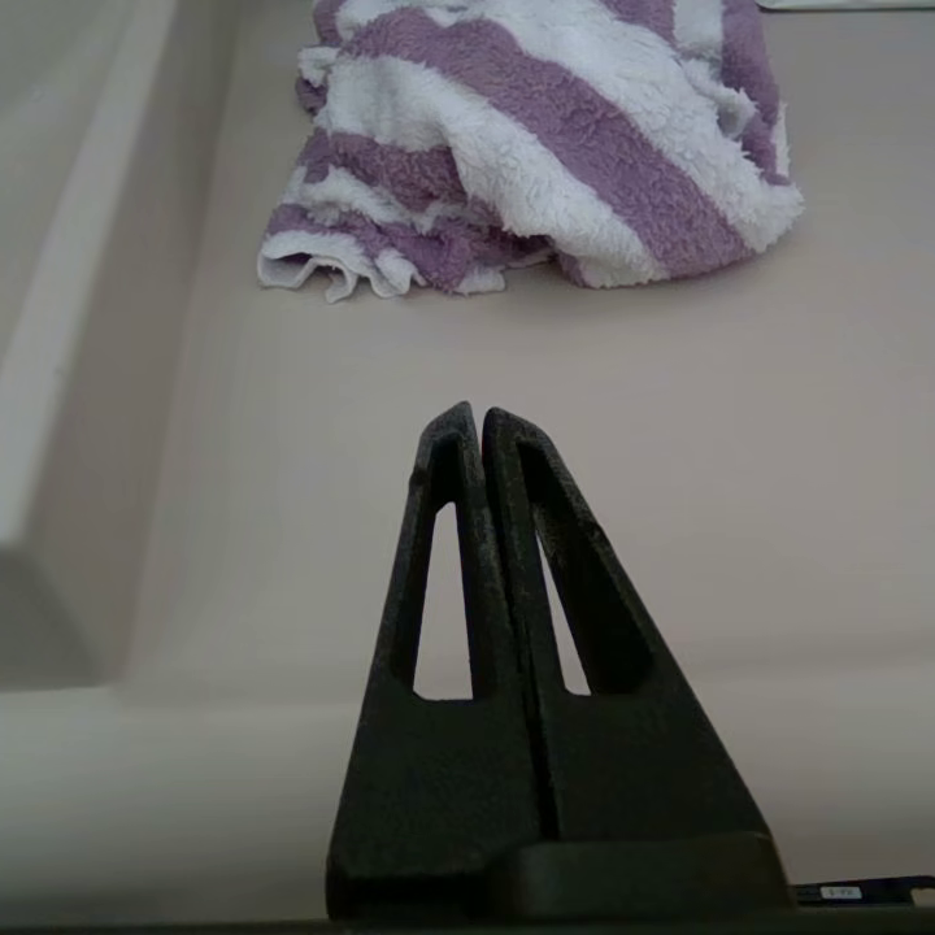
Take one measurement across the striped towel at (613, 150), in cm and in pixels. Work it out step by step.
Physical size: about 16.9 cm
Endpoints: (303, 150), (786, 150)
Size in pixels = 786 - 303 = 483 px
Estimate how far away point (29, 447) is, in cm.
17.0
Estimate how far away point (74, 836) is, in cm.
17.6
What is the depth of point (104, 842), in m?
0.17
